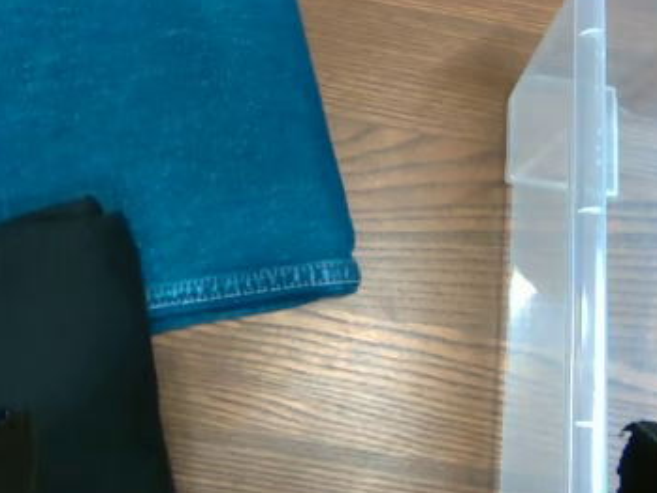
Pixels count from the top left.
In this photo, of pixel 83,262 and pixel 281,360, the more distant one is pixel 281,360.
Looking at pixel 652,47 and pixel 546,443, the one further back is pixel 652,47.
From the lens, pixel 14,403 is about 258 mm away.
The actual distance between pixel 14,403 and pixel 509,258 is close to 272 mm.
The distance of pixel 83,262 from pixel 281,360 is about 125 mm.
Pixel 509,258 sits 369 mm from the camera.
